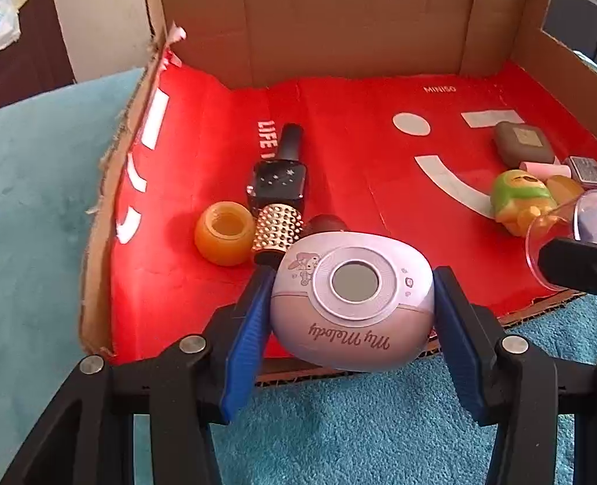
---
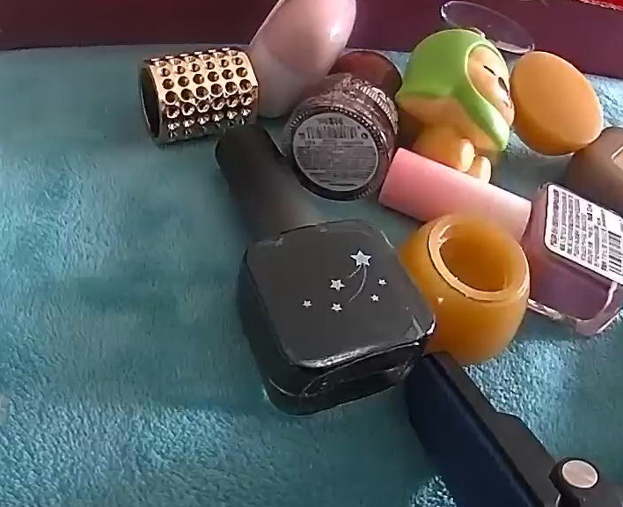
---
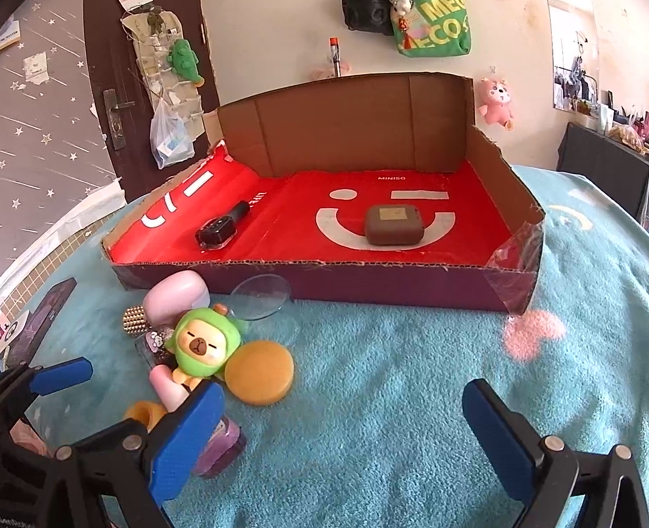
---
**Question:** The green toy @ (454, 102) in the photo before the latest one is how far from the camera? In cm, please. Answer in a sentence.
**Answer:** The camera is separated from the green toy @ (454, 102) in the photo before the latest one by 14.7 cm.

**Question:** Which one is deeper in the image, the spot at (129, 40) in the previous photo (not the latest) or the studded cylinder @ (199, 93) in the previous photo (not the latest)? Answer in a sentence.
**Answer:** Of the studded cylinder @ (199, 93) in the previous photo (not the latest) and the spot at (129, 40) in the previous photo (not the latest), the camera is farther from the spot at (129, 40) in the previous photo (not the latest).

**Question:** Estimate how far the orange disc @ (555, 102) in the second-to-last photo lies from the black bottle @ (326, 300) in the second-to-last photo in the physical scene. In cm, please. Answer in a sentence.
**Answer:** The Euclidean distance from the black bottle @ (326, 300) in the second-to-last photo to the orange disc @ (555, 102) in the second-to-last photo measures 11.3 cm.

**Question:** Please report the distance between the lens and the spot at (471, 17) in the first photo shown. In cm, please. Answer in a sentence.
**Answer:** The depth of the spot at (471, 17) in the first photo shown is 26.1 cm.

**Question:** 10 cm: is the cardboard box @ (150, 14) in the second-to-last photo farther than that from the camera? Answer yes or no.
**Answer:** yes

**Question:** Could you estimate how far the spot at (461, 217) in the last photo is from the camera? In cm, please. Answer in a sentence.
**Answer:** Measured from the camera, the spot at (461, 217) in the last photo is 25.4 cm away.

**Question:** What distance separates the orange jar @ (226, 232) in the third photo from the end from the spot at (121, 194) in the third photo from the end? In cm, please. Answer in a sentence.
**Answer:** The distance of the orange jar @ (226, 232) in the third photo from the end from the spot at (121, 194) in the third photo from the end is about 6.1 cm.

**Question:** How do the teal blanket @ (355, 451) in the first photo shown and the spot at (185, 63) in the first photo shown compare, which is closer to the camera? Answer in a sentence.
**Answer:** Measured from the camera, the closer of the teal blanket @ (355, 451) in the first photo shown and the spot at (185, 63) in the first photo shown is the teal blanket @ (355, 451) in the first photo shown.

